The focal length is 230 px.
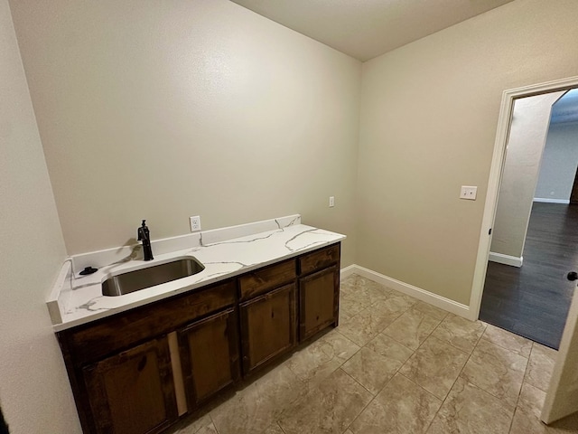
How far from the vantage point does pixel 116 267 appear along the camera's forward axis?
1.45 metres

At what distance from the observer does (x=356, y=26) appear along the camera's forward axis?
2.01m

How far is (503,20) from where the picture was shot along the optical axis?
1.78 m

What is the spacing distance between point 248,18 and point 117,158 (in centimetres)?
144

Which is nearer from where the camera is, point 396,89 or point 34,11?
point 34,11

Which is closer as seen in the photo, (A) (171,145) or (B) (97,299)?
(B) (97,299)

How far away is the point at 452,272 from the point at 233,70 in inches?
108

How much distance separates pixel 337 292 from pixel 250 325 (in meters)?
0.88

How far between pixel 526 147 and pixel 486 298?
2196 millimetres

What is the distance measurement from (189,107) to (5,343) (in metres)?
1.53

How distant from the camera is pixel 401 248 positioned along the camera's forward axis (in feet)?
8.96

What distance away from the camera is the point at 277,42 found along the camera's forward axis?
2.00 metres

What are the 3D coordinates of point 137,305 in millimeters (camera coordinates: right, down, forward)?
(-705, 410, 1088)

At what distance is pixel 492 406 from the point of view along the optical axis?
1.46m

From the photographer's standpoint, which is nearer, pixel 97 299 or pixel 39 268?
pixel 39 268

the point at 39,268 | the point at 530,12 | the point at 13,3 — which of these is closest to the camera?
the point at 39,268

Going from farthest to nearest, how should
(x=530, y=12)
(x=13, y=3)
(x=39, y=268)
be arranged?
(x=530, y=12)
(x=13, y=3)
(x=39, y=268)

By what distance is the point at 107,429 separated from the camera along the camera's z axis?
1123 millimetres

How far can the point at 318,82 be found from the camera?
2.36m

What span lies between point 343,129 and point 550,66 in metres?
1.62

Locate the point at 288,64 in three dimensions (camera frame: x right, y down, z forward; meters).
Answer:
(0.00, -1.37, 2.10)

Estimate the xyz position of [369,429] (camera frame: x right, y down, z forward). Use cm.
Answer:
(47, 123, 136)

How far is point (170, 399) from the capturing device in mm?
1283
